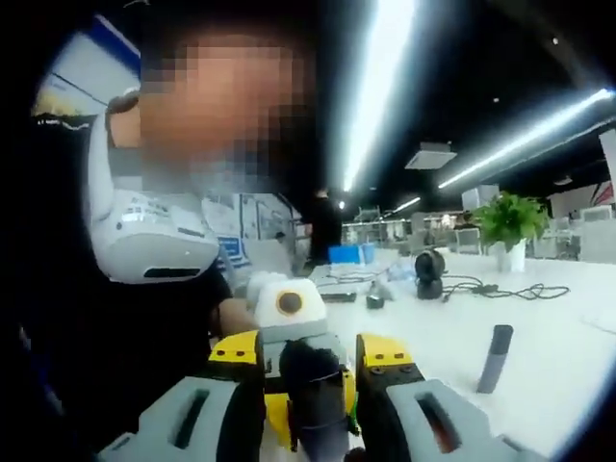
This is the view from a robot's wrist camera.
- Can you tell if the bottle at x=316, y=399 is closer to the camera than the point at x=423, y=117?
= Yes
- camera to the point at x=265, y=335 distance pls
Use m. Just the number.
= 0.185
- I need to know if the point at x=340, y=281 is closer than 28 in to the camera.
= No
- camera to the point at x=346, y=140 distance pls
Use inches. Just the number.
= 116.2
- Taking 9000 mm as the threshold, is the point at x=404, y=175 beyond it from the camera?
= No
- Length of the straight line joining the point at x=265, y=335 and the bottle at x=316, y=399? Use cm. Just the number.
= 11.9
